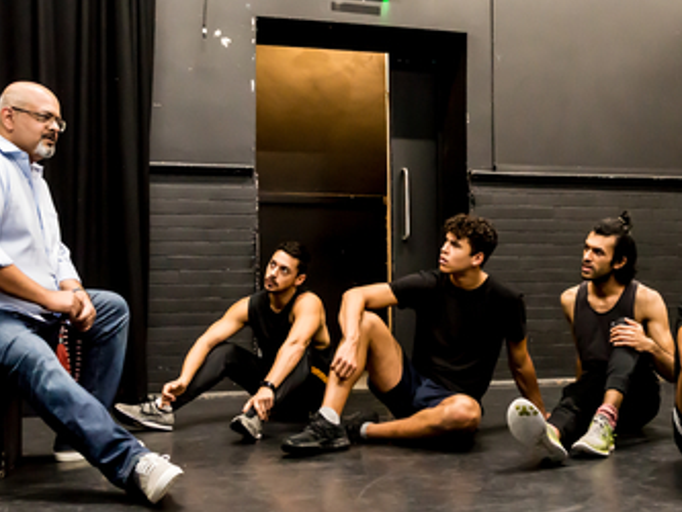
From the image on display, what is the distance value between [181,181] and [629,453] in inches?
120

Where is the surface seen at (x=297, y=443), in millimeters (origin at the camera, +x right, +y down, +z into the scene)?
(-149, 661, 2879)

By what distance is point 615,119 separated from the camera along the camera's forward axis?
542 centimetres

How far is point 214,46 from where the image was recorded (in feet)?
16.3

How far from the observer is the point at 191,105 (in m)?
4.94

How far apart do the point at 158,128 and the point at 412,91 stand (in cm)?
172

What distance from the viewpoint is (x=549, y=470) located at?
8.60 ft

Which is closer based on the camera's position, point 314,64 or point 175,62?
point 175,62

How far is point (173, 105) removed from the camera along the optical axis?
16.1 feet

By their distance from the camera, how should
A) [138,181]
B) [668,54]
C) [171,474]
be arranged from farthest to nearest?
1. [668,54]
2. [138,181]
3. [171,474]

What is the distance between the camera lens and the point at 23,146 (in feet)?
9.05

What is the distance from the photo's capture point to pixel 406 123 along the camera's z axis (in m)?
5.57

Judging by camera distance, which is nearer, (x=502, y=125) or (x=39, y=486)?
(x=39, y=486)

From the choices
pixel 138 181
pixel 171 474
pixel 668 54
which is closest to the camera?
pixel 171 474

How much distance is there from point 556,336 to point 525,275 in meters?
0.46

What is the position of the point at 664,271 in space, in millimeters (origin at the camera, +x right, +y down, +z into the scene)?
(2212, 103, 5426)

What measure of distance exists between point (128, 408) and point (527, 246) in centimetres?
273

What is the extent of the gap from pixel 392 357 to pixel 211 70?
257cm

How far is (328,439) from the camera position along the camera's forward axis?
2.95m

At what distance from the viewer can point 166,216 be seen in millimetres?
4860

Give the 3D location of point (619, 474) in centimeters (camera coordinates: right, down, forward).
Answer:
(89, 70, 253)

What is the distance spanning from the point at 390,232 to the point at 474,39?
4.48 ft

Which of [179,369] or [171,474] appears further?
[179,369]
